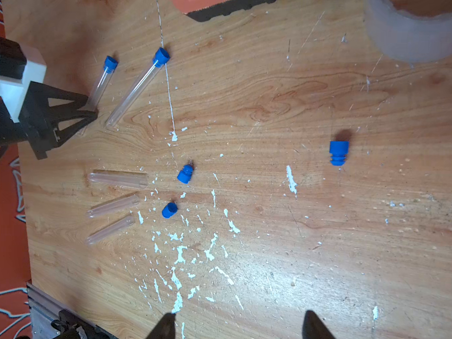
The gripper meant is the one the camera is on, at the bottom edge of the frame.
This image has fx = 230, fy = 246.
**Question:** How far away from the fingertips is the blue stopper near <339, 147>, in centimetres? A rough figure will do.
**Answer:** 16 cm.

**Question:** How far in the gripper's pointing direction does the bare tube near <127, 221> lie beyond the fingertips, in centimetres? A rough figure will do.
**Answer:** 26 cm.

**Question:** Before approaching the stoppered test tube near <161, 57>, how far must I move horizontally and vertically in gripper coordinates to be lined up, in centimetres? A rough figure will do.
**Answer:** Left by 11 cm / up by 11 cm.

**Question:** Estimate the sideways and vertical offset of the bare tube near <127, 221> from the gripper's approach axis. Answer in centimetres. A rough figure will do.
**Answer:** Left by 19 cm / down by 12 cm.

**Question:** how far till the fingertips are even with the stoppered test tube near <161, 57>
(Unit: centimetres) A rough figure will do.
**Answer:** 28 cm.

